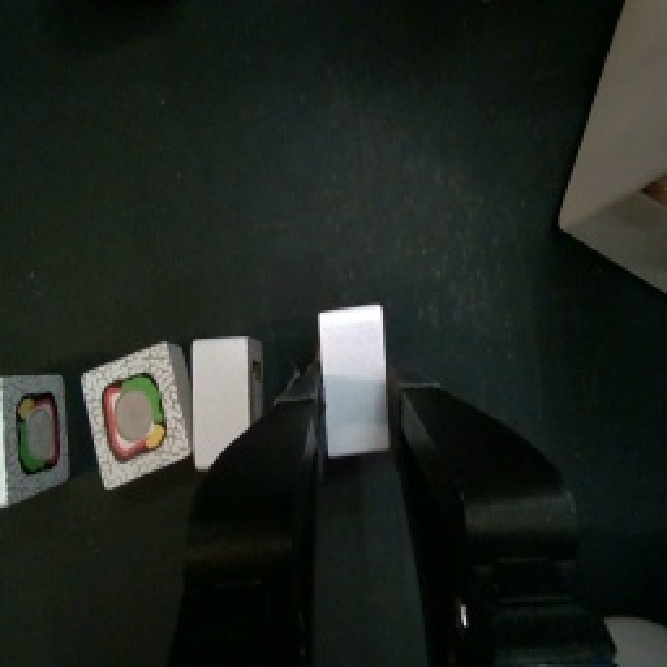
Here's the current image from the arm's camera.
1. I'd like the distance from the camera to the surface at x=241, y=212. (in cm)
~18.7 cm.
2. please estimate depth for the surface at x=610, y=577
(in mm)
~182 mm.
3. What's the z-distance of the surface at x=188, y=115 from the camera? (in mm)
~190 mm.
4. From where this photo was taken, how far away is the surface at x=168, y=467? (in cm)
~17.9 cm.
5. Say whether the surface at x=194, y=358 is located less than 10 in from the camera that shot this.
Yep.
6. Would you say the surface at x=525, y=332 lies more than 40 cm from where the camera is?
Nope.
